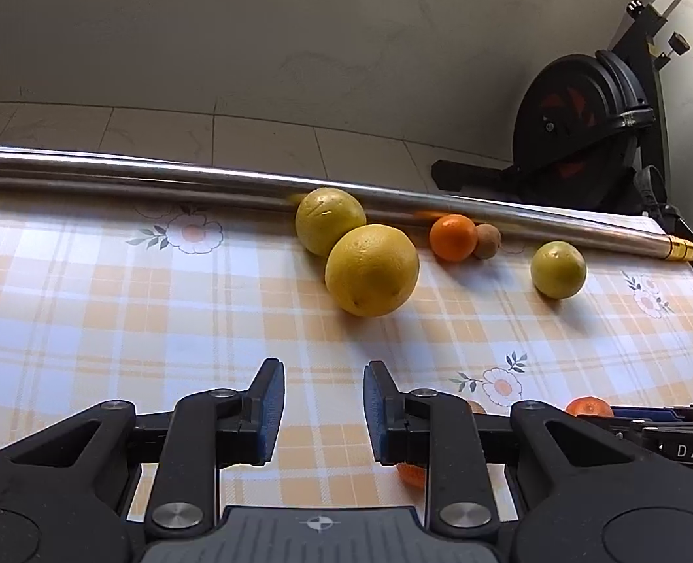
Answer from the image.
**Compare the surface at [599, 119] with the surface at [64, 356]: which one is closer to the camera? Reply in plain English.**
The surface at [64, 356], it seems.

**is the surface at [376, 8] nearer to camera compared to the surface at [401, 337]
True or false?**
false

**depth of the surface at [484, 343]
Reply in plain English.**
It's about 329 mm away.

**What distance is the surface at [661, 342] from the camera at? Reply in plain English.**
It's about 393 mm away.

**Determine whether the surface at [527, 411] is located at a distance greater than 220 mm from the camera. True or false?**
false

